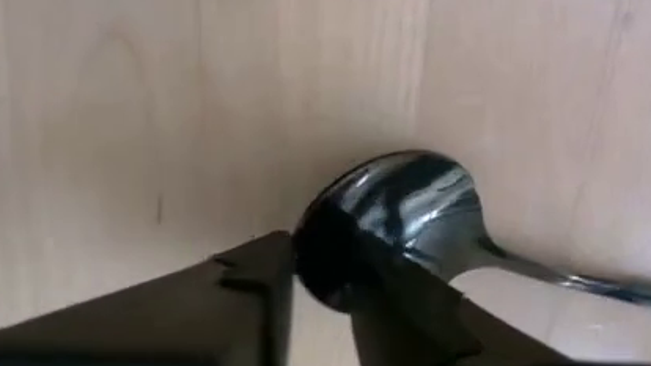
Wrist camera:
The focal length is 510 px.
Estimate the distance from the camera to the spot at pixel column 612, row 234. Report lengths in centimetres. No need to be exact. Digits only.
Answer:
13
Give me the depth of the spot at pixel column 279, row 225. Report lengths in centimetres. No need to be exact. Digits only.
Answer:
10
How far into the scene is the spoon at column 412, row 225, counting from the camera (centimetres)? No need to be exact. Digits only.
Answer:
11
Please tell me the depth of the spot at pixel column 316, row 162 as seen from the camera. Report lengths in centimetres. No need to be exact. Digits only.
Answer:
10
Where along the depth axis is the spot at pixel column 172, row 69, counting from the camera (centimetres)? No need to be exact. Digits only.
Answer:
9
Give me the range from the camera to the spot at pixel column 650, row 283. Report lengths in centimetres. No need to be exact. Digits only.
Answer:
14
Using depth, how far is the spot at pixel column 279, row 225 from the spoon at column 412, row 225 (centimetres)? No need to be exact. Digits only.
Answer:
3
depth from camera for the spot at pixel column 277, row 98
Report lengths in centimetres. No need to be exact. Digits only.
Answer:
9
